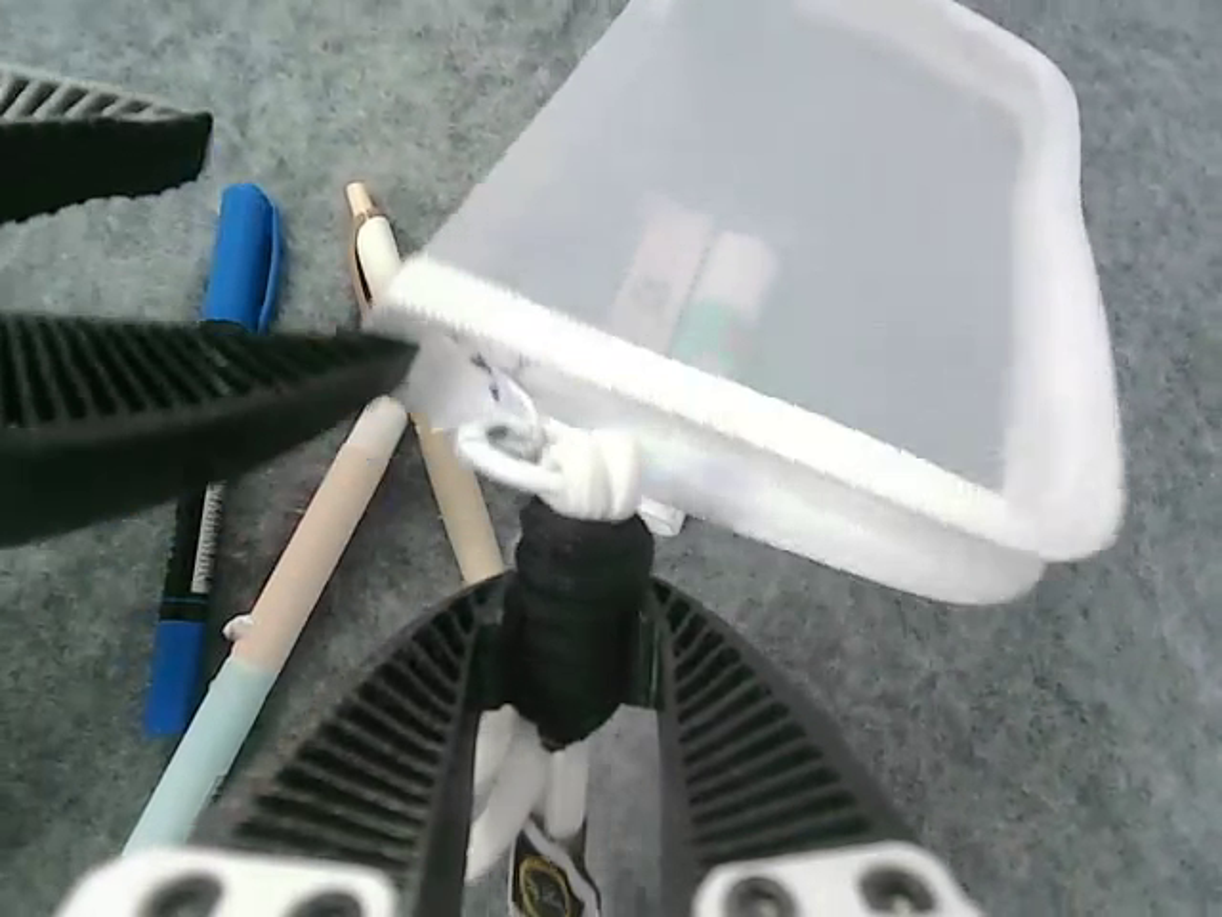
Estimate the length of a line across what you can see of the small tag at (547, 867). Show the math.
True size ≈ 1.1 cm
Opposite edges: (512, 867), (585, 867)
Size in pixels = 585 - 512 = 73 px
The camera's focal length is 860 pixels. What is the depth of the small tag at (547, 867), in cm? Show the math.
Depth = focal length · true size / size in pixels = 860 · 1.1 / 73 = 13.0 cm
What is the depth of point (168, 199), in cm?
24.0
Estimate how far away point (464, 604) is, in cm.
12.1
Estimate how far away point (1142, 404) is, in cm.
25.5
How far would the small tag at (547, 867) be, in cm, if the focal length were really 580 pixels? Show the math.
Depth = focal length · true size / size in pixels = 580 · 1.1 / 73 = 8.7 cm
